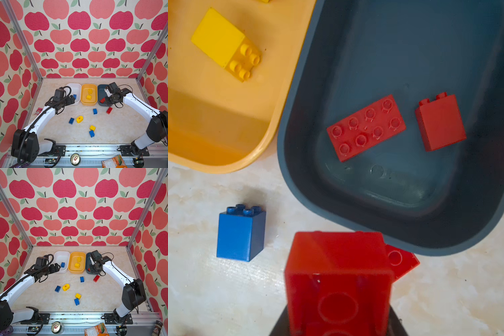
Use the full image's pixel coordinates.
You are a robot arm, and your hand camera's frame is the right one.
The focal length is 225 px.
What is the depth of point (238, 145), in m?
0.226
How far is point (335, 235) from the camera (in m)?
0.074
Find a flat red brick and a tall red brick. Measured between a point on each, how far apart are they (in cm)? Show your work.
Flat red brick: at (366, 126), depth ≈ 19.7 cm
Tall red brick: at (440, 121), depth ≈ 19.6 cm
Difference across the image ≈ 6.5 cm
Depth difference = 19.7 - 19.6 = 0.1 cm
Distance = √(difference across the image² + depth difference²) = √(6.5² + 0.1²) = 6.5 cm
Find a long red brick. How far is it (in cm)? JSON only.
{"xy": [336, 266], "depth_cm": 6.3}
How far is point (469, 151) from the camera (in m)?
0.204
